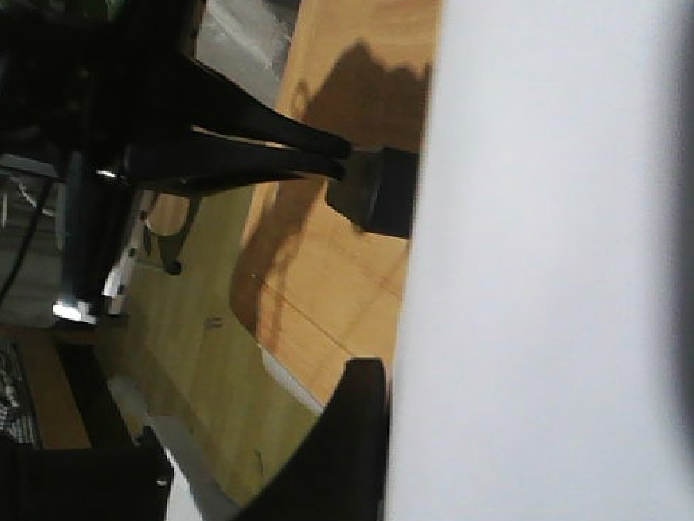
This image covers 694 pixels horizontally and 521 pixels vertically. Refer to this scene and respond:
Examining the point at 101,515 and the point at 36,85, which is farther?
the point at 101,515

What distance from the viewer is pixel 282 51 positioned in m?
0.656

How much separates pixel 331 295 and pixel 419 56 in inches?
5.85

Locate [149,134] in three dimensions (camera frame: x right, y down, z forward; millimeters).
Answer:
(-73, -47, 267)

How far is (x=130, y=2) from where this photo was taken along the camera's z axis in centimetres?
26.8

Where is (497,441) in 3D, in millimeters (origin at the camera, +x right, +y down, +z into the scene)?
(13, 15, 61)

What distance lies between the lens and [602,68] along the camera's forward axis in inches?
2.07

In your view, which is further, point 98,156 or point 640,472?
point 98,156

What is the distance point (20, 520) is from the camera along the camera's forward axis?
49.2 cm

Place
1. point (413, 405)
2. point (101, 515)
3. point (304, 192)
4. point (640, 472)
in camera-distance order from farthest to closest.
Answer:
point (101, 515) → point (304, 192) → point (413, 405) → point (640, 472)

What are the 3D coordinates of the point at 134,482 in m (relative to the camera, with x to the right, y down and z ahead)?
(-0.153, 0.161, 0.537)

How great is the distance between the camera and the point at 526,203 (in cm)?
5.9

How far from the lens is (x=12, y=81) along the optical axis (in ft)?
0.865

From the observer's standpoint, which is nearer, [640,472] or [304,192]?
[640,472]

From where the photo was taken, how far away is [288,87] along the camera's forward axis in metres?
0.531

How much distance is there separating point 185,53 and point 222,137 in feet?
0.125

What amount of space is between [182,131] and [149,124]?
12 millimetres

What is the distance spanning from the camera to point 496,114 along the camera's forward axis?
65 millimetres

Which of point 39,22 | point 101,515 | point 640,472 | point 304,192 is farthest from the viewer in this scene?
point 101,515

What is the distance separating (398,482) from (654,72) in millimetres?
49

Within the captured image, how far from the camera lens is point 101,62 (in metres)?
0.262

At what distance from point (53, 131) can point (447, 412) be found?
0.768 feet

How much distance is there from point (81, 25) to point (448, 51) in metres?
0.225
